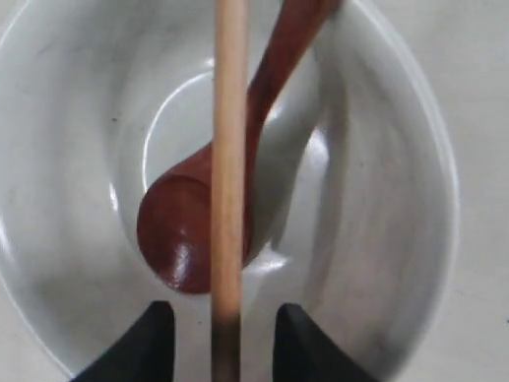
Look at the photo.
teleop check: sideways distance from claw to the spoon at (182, 231)?
=> 1.0 cm left to line up with the spoon at (182, 231).
What's the straight-line gap from fingertip to the chopstick at (229, 148)?
=> Estimated at 5.3 cm.
relative position of the bowl at (44, 197) wrt fingertips in gripper coords
=> It's 5.4 cm left, 2.5 cm up and 4.8 cm forward.
Homework: in the wrist camera image, how far above or below the gripper axis is the spoon at (182, 231)?
=> Looks like 1.6 cm up.
Estimate how far from the lens the spoon at (182, 231) is.
=> Around 15.1 cm.
